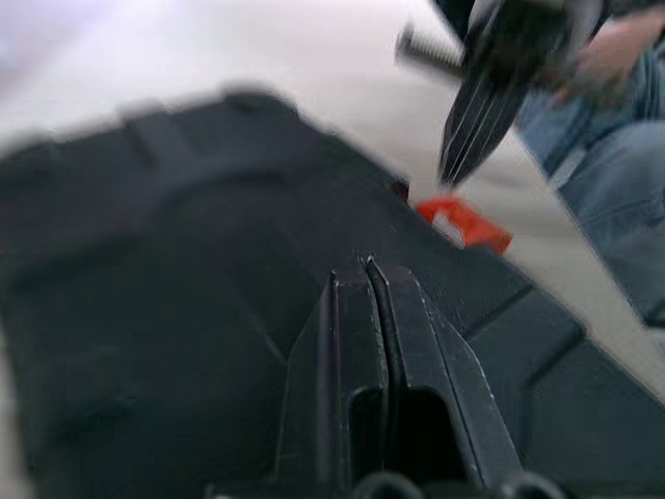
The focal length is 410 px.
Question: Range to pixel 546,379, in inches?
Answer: 4.2 in.

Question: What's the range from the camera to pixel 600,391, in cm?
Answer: Its depth is about 10.7 cm.

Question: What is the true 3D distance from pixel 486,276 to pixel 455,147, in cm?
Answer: Somewhere around 9.0 cm.

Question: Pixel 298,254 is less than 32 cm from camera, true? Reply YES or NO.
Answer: YES.

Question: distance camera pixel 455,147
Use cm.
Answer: Estimated at 19.8 cm.

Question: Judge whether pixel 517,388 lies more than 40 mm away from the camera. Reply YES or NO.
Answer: YES.

